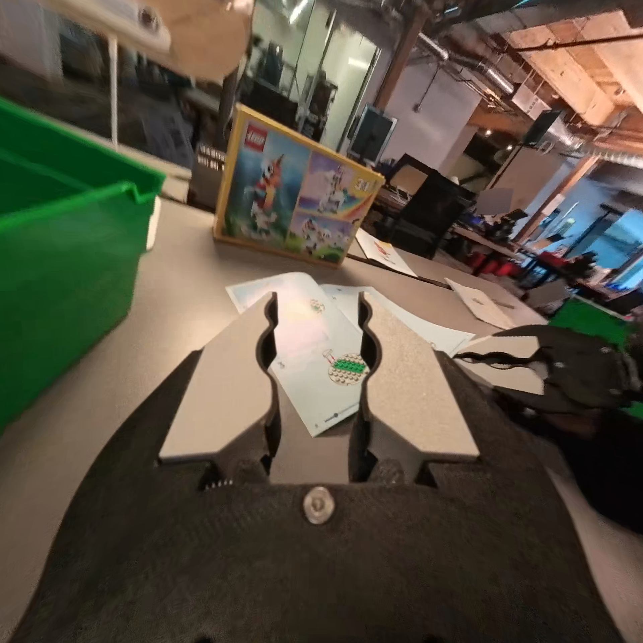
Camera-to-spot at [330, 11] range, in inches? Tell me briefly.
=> 171.1 inches from the camera.
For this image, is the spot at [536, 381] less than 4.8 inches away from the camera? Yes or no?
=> No
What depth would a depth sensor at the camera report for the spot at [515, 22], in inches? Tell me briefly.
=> I'd say 116.0 inches.
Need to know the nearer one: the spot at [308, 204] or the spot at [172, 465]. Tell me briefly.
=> The spot at [172, 465] is in front.
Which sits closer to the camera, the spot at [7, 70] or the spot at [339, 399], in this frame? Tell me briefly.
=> The spot at [339, 399] is in front.
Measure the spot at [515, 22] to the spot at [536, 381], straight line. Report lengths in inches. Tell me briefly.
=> It comes to 183.9 inches.
